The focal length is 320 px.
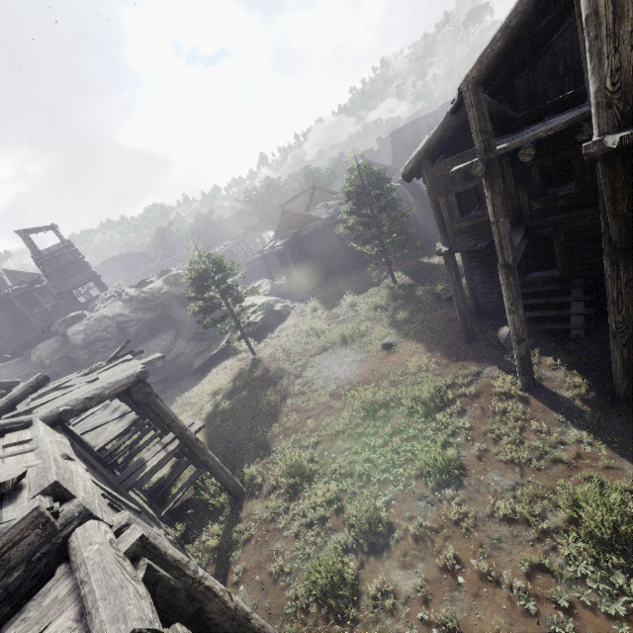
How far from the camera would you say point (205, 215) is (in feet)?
205

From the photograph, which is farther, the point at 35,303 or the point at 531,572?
the point at 35,303

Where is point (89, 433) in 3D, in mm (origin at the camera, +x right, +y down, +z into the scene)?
(-9917, 5121, 13828)

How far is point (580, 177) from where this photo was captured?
8.66 m

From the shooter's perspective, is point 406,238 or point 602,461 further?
point 406,238

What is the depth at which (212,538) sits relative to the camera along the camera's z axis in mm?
9820

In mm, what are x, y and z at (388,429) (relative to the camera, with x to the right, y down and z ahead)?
(2480, 3916, 10945)

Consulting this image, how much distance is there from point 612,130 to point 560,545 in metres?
7.44

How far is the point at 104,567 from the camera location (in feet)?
9.68

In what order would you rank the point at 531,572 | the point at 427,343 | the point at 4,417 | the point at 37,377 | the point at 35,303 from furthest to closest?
the point at 35,303
the point at 427,343
the point at 37,377
the point at 4,417
the point at 531,572

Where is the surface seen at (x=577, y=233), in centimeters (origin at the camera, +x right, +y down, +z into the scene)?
(921, -292, 1119)

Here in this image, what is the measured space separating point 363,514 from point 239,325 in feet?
48.0

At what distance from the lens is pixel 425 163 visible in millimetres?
10781

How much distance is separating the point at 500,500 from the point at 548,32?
12.7 metres

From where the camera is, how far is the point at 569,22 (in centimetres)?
1023

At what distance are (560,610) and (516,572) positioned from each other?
789 mm

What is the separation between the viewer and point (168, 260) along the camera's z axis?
71188 mm

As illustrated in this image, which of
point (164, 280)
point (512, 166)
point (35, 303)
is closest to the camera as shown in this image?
point (512, 166)

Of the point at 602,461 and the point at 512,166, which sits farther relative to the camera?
the point at 512,166

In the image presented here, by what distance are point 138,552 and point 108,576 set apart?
5.88 feet

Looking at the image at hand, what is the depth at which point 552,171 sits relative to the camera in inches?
499

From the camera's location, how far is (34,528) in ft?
12.2

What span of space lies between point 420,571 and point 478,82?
10.8 meters
